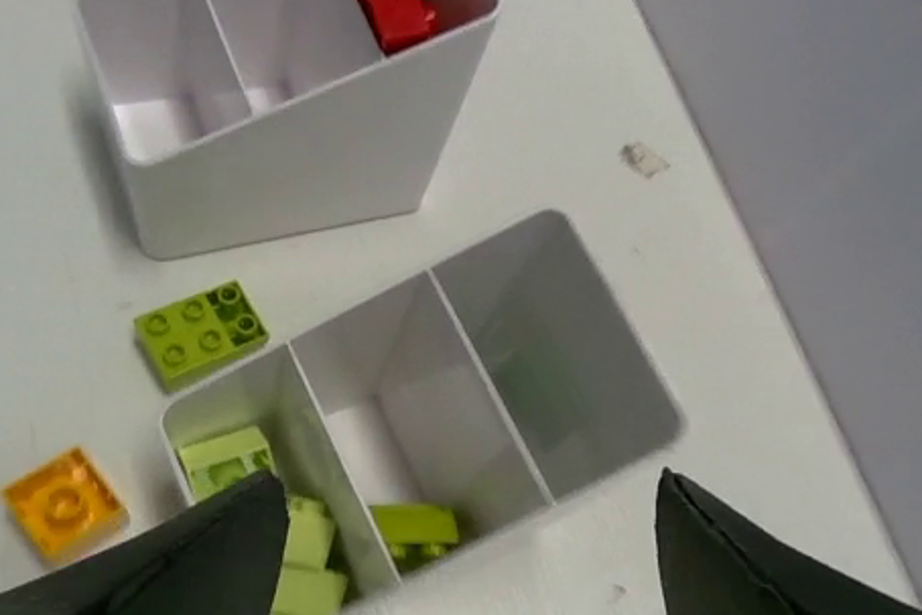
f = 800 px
The lime-yellow studded plastic brick at <204, 331> gets reached by a sideways scan starting at the image centre if the scan goes which way, left or right?
A) right
B) left
B)
If you pull the white container at <262, 118> toward the centre of the photo, on which side of it are you, right or left?
A) left
B) right
B)
